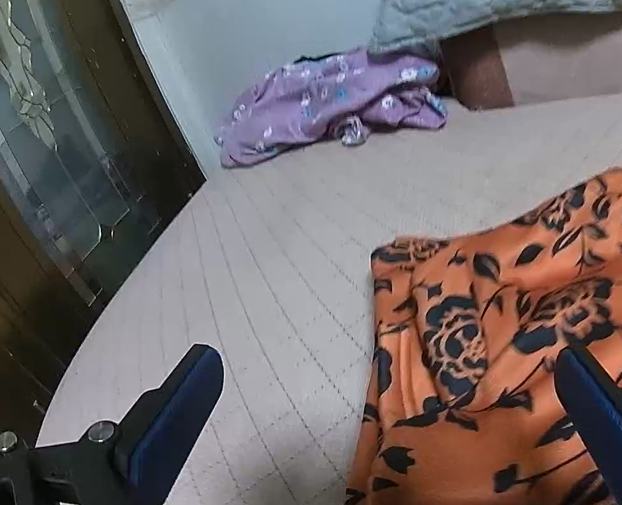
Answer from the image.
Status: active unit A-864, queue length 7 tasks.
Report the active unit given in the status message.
The active unit is A-864.
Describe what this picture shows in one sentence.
A two-fingered gripper reaches over a pale quilted surface where an orange cloth with a black floral pattern lies near a crumpled purple floral cloth.
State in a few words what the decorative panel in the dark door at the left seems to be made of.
Patterned glass
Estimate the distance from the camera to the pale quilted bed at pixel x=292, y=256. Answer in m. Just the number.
0.448
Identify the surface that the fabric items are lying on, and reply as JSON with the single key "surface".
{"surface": "pale quilted bed or mattress"}
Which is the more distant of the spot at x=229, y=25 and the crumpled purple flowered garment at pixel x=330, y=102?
spot at x=229, y=25
